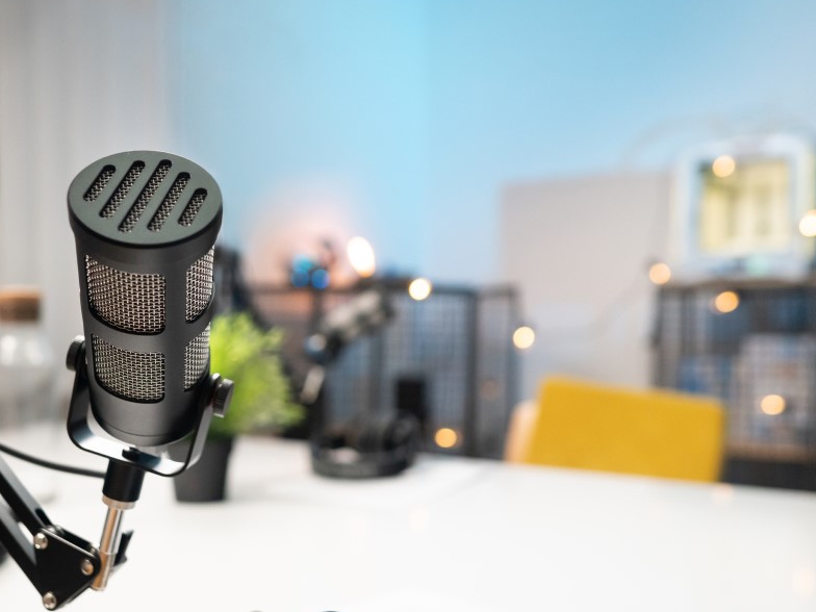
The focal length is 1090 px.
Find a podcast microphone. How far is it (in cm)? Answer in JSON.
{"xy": [143, 323], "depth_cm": 44.2}
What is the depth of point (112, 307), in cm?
44.2
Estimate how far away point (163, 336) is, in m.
0.444
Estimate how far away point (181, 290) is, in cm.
43.4
